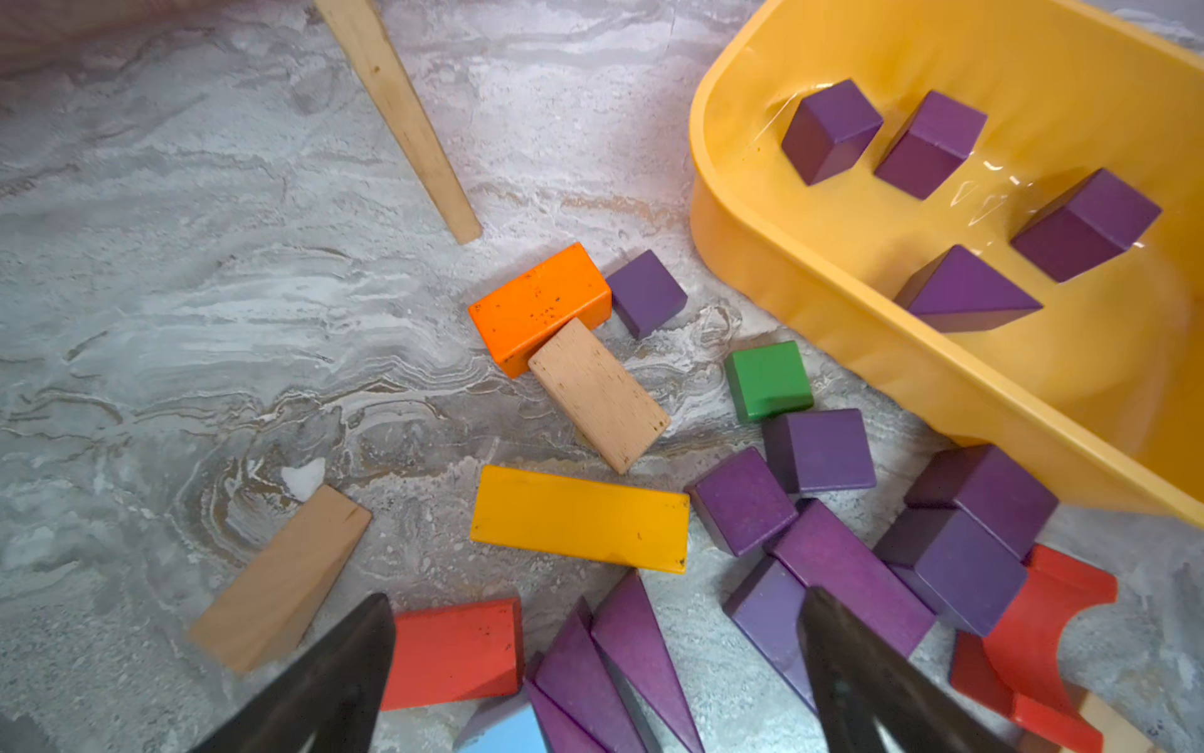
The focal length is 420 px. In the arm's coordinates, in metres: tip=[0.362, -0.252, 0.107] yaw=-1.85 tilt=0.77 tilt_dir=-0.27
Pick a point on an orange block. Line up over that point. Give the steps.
Orange block: pixel (524, 312)
Going straight down, the gripper lands at: (600, 565)
Gap right in the image ≈ -0.033 m
Gap up in the image ≈ 0.098 m
Image right, in the arm's axes = (cos(yaw), sin(yaw)) = (cos(-1.85), sin(-1.85)) = (-0.276, -0.961)
Image up, in the arm's axes = (-sin(yaw), cos(yaw)) = (0.961, -0.276)
Move = gap right × image right + gap up × image up = -0.033 × (-0.276, -0.961) + 0.098 × (0.961, -0.276) = (0.103, 0.005) m
Goal = tip + move = (0.362, -0.252) + (0.103, 0.005) = (0.465, -0.247) m
Distance to move = √(0.103² + 0.005²) = 0.103 m
Lined up already (within 0.02 m)? 0.103 ≥ 0.02, so no
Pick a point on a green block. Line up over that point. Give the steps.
Green block: pixel (767, 374)
Going straight down, the gripper lands at: (600, 565)
Gap right in the image ≈ 0.075 m
Gap up in the image ≈ 0.073 m
Image right, in the arm's axes = (cos(yaw), sin(yaw)) = (cos(-1.85), sin(-1.85)) = (-0.276, -0.961)
Image up, in the arm's axes = (-sin(yaw), cos(yaw)) = (0.961, -0.276)
Move = gap right × image right + gap up × image up = 0.075 × (-0.276, -0.961) + 0.073 × (0.961, -0.276) = (0.049, -0.092) m
Goal = tip + move = (0.362, -0.252) + (0.049, -0.092) = (0.411, -0.344) m
Distance to move = √(0.049² + (-0.092)²) = 0.104 m
Lined up already (within 0.02 m)? 0.104 ≥ 0.02, so no
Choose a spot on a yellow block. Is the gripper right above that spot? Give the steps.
Yellow block: pixel (549, 513)
Going straight down, the gripper lands at: (600, 565)
Gap right in the image ≈ -0.021 m
Gap up in the image ≈ 0.019 m
Image right, in the arm's axes = (cos(yaw), sin(yaw)) = (cos(-1.85), sin(-1.85)) = (-0.276, -0.961)
Image up, in the arm's axes = (-sin(yaw), cos(yaw)) = (0.961, -0.276)
Move = gap right × image right + gap up × image up = -0.021 × (-0.276, -0.961) + 0.019 × (0.961, -0.276) = (0.024, 0.015) m
Goal = tip + move = (0.362, -0.252) + (0.024, 0.015) = (0.386, -0.237) m
Distance to move = √(0.024² + 0.015²) = 0.028 m
Lined up (within 0.02 m)? 0.028 ≥ 0.02, so no
